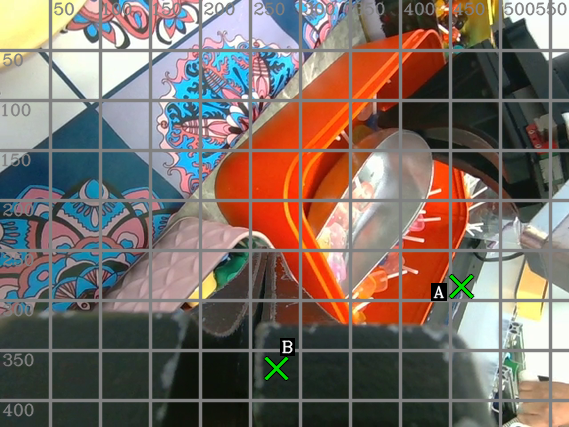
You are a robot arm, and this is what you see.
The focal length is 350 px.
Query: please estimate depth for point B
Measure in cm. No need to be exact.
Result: 3
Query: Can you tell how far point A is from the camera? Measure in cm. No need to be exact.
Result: 51
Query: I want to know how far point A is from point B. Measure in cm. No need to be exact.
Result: 56
